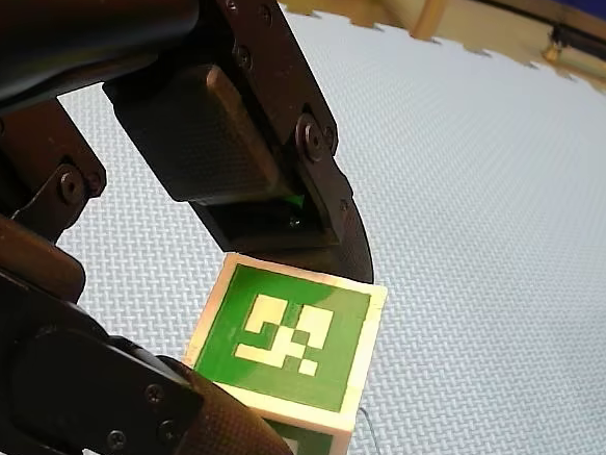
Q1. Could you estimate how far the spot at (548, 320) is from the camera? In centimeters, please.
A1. 33.8 centimeters

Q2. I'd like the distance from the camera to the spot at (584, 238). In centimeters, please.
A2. 41.4 centimeters

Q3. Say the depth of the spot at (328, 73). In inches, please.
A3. 18.6 inches

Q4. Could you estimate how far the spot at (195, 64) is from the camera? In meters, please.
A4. 0.106 meters

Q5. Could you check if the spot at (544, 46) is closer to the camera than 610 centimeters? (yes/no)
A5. yes

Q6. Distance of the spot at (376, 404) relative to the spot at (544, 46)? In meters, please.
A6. 2.732 meters

